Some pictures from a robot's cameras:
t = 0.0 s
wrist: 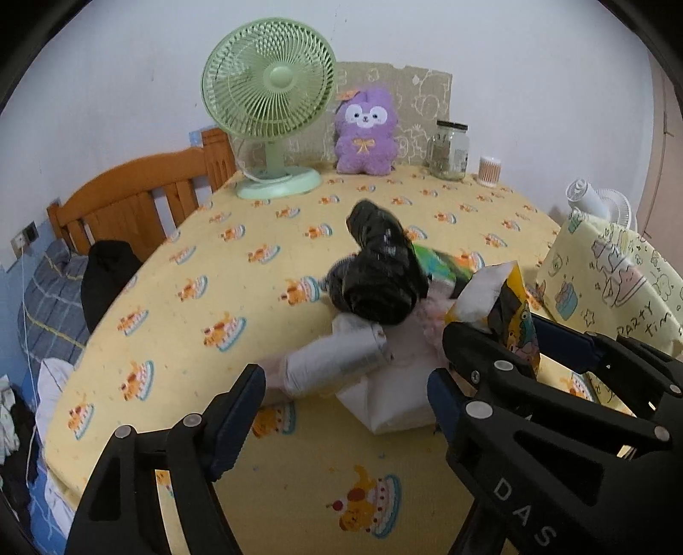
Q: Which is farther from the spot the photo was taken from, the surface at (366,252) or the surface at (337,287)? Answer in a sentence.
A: The surface at (337,287) is more distant.
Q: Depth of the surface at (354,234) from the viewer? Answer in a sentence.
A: I'd estimate 0.188 meters.
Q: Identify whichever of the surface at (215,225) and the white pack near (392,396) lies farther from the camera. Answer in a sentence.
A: I'd go with the surface at (215,225).
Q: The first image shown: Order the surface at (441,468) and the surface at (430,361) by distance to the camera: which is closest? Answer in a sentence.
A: That would be the surface at (441,468).
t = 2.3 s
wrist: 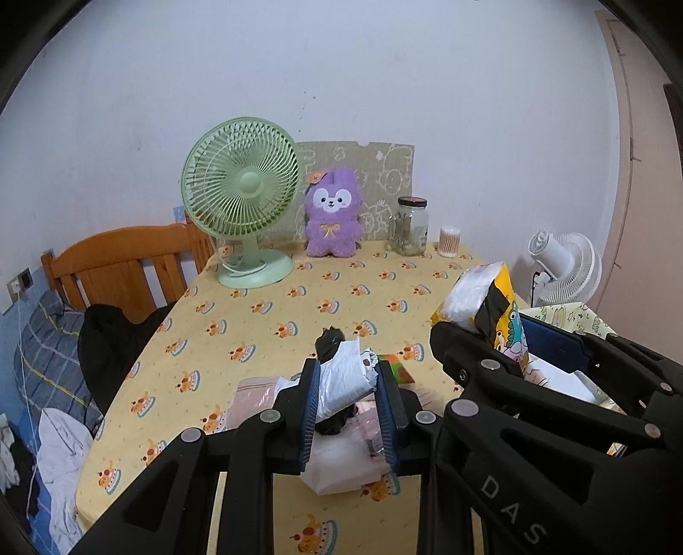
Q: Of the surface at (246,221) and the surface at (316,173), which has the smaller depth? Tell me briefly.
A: Closer: the surface at (246,221)
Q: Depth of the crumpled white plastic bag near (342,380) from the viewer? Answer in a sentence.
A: The depth is 0.111 meters.
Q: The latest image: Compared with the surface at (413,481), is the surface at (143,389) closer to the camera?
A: No.
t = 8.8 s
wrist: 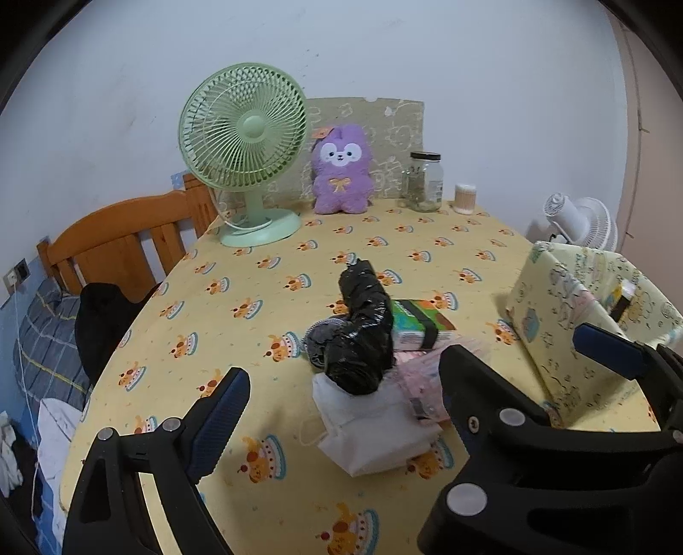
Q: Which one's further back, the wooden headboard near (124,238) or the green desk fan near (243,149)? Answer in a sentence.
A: That would be the wooden headboard.
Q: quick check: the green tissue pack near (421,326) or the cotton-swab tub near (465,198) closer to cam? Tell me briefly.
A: Going with the green tissue pack.
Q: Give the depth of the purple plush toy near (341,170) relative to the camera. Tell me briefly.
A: About 0.519 meters from the camera.
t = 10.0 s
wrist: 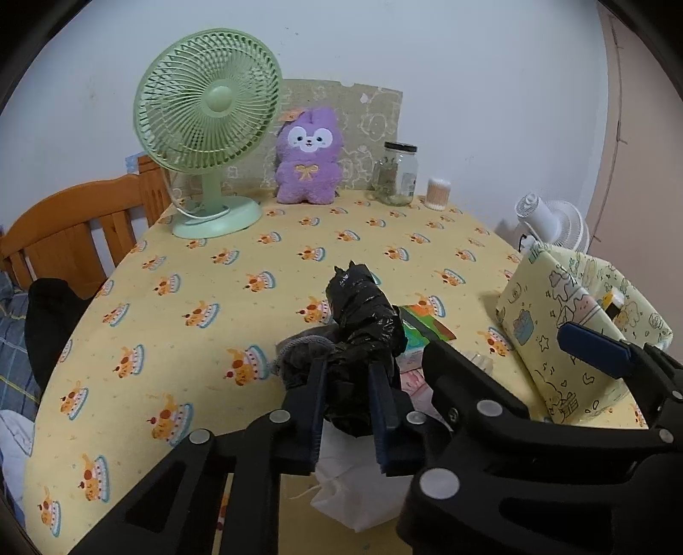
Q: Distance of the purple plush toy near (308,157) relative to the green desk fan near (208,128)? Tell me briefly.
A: approx 0.241 meters
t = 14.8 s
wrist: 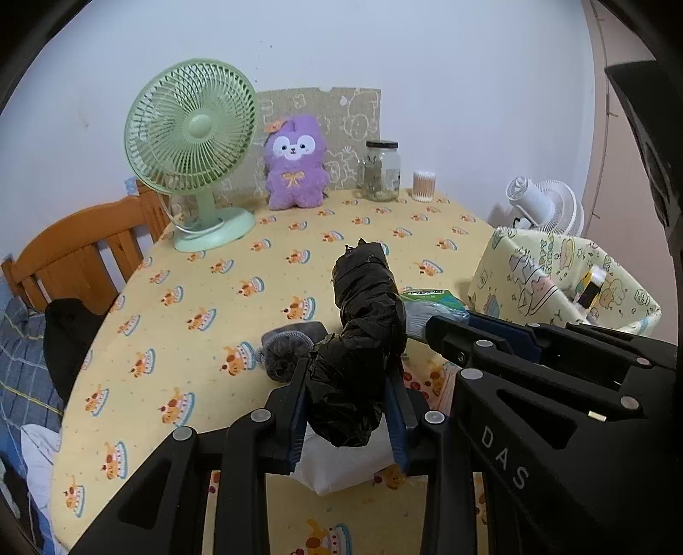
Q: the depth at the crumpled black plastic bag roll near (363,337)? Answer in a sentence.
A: The depth is 0.108 meters.
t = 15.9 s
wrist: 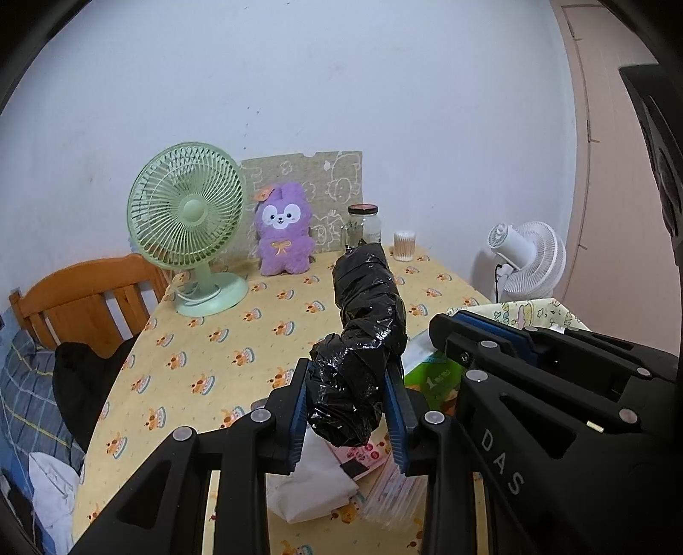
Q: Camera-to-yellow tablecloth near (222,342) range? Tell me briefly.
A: Somewhere near 0.397 meters.
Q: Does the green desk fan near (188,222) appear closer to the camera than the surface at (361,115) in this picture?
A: Yes.
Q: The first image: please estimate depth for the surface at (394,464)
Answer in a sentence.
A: The camera is 0.122 meters from the surface at (394,464).
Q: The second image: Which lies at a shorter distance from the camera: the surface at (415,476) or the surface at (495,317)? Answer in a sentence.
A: The nearer one is the surface at (495,317).
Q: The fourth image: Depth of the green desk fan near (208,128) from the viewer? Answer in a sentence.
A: It's about 0.246 meters away.
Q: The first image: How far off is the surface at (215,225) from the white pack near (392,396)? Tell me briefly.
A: Just about 0.350 meters.
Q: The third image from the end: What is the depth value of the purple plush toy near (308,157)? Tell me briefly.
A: About 0.457 meters from the camera.
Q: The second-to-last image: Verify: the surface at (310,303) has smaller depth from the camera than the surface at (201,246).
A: Yes.
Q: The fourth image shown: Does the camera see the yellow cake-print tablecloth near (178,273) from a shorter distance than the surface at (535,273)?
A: No.
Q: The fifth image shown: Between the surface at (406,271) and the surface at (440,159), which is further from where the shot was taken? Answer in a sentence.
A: My answer is the surface at (440,159).
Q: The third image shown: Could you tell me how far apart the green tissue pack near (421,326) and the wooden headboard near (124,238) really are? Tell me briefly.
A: Just about 0.874 meters.
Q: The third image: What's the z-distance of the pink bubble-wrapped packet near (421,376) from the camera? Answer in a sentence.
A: Its depth is about 0.179 meters.
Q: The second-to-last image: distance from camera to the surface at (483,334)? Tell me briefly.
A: Looks like 0.095 meters.
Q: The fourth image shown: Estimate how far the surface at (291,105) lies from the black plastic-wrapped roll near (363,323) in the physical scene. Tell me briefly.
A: 0.565 meters or so.
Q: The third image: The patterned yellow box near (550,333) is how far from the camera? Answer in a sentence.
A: Its depth is about 0.177 meters.
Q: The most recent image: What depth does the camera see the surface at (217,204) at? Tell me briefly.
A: 0.381 meters or so.
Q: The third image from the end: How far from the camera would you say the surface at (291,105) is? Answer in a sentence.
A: That's 0.462 meters.
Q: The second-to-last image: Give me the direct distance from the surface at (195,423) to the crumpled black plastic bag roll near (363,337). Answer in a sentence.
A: It's about 0.169 meters.
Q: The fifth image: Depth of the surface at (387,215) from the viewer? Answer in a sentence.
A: It's roughly 0.500 meters from the lens.
